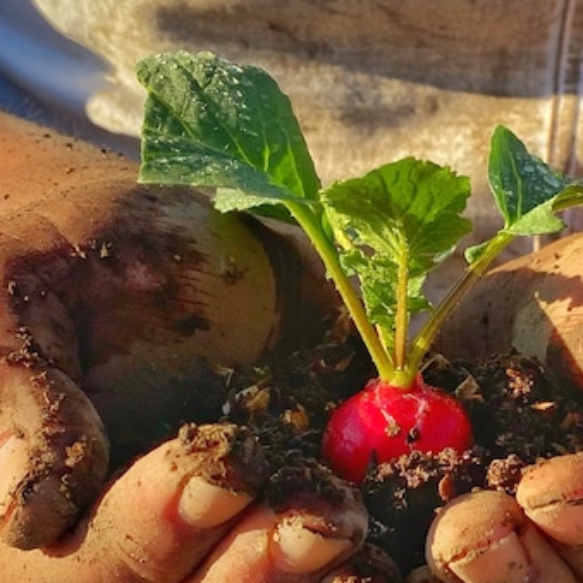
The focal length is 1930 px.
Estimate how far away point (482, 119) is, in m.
0.478
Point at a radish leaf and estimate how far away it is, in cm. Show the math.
Location: (398, 236)
Endpoints: (386, 346), (410, 159)
Size in the image = sqrt((410 - 386)**2 + (346 - 159)**2) = 189 px
Actual size ~ 4.0 cm
Depth = focal length * actual size / size in the image = 1930 * 4.0 / 189 = 40.8 cm
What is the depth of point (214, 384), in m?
0.425
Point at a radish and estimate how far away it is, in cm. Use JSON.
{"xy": [368, 233], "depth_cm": 41.5}
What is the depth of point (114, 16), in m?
0.485
